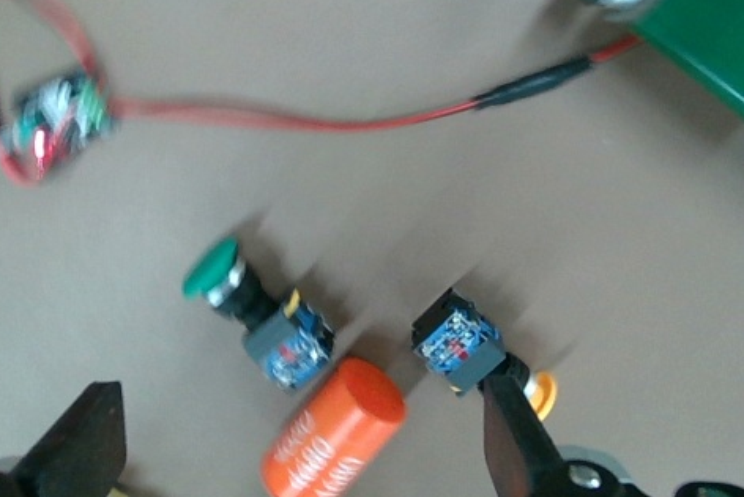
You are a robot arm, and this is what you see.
Image-space vertical direction needed to move the orange cylinder at column 334, row 437 onto the yellow button at column 476, row 347: up or down?
up
Given that the yellow button at column 476, row 347 won't move, must the green button at column 240, row 291 go left or right to reach it?
right
The orange cylinder at column 334, row 437 is the goal: which vertical direction on screen gets the green button at column 240, row 291 there?
down
Left or right: which way does the yellow button at column 476, row 347 travel to reach the orange cylinder at column 334, row 437 in this shot?
left
So if the arm pushes the gripper 33 cm forward, do the fingertips end up past the orange cylinder at column 334, row 437 or not? Write 1 for yes and 0 for no.
1
